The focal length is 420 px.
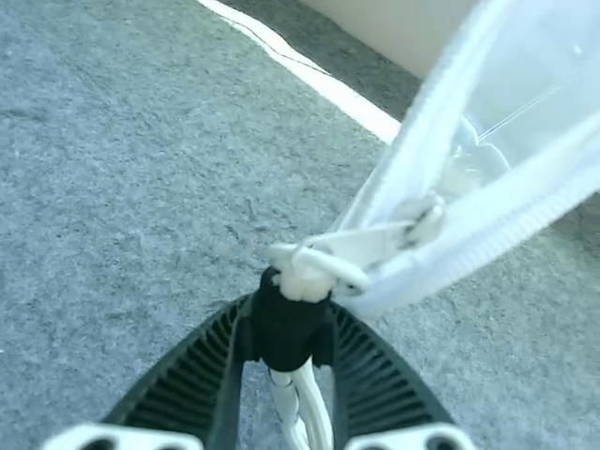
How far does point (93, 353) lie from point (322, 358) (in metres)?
0.149

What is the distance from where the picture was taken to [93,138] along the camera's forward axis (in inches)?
11.64

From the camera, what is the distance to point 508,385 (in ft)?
0.835

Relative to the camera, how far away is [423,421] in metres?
0.078

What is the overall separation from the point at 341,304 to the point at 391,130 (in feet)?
1.013

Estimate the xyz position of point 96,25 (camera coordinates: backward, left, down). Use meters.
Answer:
(-0.383, 0.194, -0.181)

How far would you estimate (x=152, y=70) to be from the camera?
362 millimetres

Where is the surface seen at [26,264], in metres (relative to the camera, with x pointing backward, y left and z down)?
(-0.226, 0.152, 0.021)

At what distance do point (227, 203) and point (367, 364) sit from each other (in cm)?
21.2

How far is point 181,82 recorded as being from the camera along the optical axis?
362 mm

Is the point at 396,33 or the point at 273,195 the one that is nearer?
the point at 273,195

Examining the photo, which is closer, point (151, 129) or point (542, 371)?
point (542, 371)

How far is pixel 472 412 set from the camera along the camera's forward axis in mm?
238

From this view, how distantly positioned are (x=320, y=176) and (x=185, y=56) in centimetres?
17.8

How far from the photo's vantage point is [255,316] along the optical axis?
0.109 m

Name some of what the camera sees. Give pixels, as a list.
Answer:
- zipper (440, 215)

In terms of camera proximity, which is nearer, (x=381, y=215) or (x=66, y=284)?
(x=381, y=215)

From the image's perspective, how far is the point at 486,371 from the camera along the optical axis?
257 mm
